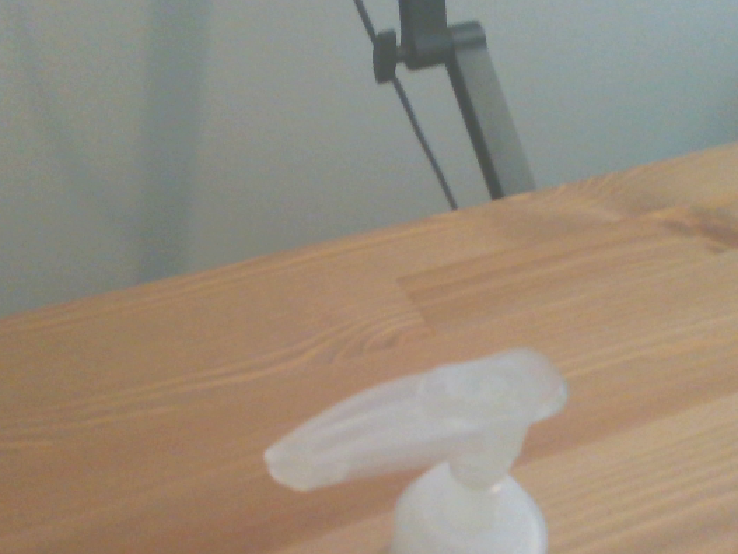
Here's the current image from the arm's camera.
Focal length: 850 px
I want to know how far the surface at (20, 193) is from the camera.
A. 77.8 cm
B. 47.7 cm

A

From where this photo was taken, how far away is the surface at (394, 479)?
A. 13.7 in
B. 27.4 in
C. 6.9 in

A

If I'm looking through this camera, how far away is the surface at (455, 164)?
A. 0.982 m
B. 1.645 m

A

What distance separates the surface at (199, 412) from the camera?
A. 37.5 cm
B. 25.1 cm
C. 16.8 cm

A

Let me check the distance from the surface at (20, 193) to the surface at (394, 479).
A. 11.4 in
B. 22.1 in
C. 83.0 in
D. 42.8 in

B

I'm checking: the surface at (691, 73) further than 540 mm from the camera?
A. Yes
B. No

A

